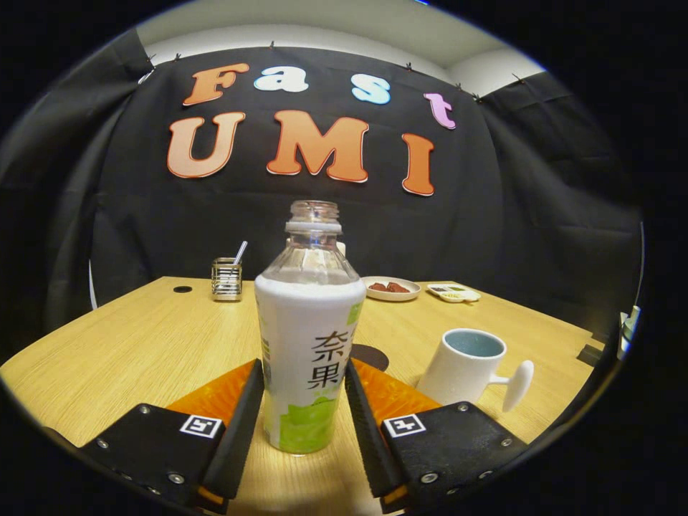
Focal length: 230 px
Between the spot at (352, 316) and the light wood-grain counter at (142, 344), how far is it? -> Approximately 33.0 centimeters.
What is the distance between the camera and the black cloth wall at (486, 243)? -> Its depth is about 102.2 centimeters.
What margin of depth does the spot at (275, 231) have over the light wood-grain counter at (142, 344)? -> About 49.5 centimeters further away.
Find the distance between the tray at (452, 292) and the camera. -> About 66.1 centimeters from the camera.
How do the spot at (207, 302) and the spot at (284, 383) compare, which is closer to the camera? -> The spot at (284, 383) is nearer the lens.
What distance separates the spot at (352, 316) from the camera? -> I'd say 11.1 centimeters.
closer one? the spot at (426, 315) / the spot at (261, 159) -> The spot at (426, 315) is closer.
